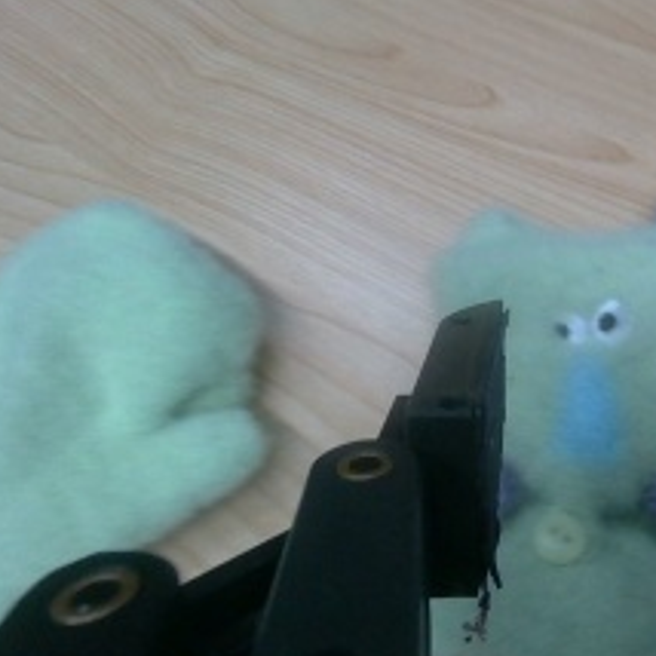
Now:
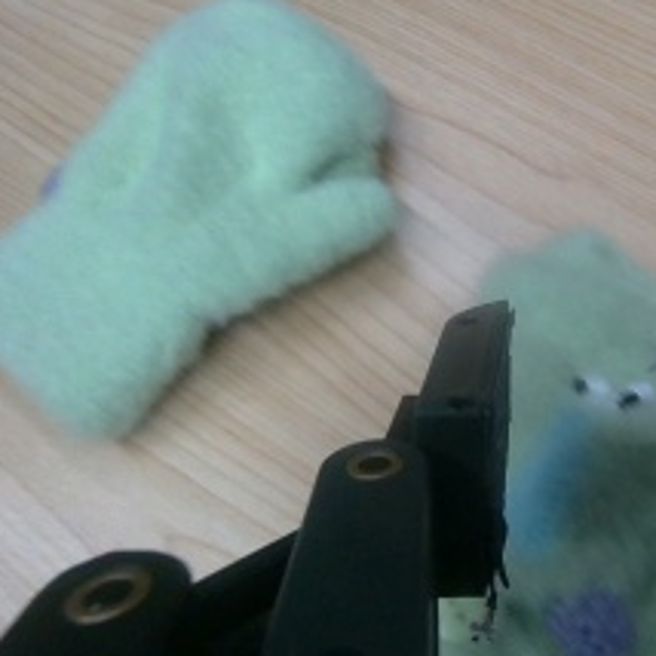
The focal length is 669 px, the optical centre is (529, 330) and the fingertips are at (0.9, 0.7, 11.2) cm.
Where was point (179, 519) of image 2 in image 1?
out of view
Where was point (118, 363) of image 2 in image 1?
out of view
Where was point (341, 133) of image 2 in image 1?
[203, 364]
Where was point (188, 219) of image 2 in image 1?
[20, 480]
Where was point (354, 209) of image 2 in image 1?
[213, 454]
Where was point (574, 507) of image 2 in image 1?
out of view
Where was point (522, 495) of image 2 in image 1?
out of view
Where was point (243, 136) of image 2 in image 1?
[94, 371]
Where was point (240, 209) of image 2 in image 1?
[85, 460]
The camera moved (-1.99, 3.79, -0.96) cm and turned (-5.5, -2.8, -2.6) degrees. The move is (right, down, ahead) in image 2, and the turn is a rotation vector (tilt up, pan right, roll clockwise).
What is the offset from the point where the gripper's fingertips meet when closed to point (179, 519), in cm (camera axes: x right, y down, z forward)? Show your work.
Same point in image 1: out of view, so can't triangulate
Estimated depth ~ 14.5 cm
Right of the camera = (x - centre x) * depth / focal length = (179 - 529) * 14.5 / 669 = -7.6 cm
Down from the camera = (y - centre y) * depth / focal length = (519 - 330) * 14.5 / 669 = 4.1 cm
From the fingertips = (right, down, depth) - fingertips = (-7.6, 4.1, 14.5) - (0.9, 0.7, 11.2) = (-8.5, 3.4, 3.3) cm
If I closed now, would that point be between the fingertips? no
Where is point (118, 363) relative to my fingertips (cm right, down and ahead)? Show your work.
Same point in image 1: out of view, so can't triangulate
Estimated depth ~ 14.1 cm
Right of the camera = (x - centre x) * depth / focal length = (118 - 529) * 14.1 / 669 = -8.7 cm
Down from the camera = (y - centre y) * depth / focal length = (363 - 330) * 14.1 / 669 = 0.7 cm
From the fingertips = (right, down, depth) - fingertips = (-8.7, 0.7, 14.1) - (0.9, 0.7, 11.2) = (-9.6, 0.0, 2.9) cm
If I closed now, would that point be between the fingertips? no
